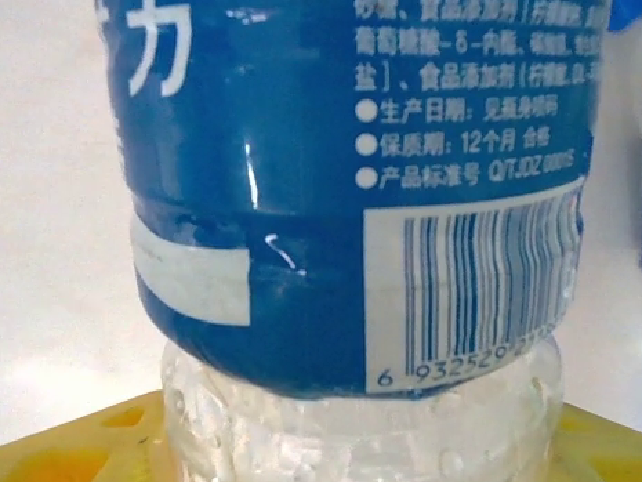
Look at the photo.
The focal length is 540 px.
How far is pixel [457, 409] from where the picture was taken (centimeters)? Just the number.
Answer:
6.2
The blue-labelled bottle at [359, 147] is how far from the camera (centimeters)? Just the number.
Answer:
4.9
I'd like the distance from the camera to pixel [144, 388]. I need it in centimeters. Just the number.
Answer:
21.3
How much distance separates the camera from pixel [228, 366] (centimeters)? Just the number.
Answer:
5.9
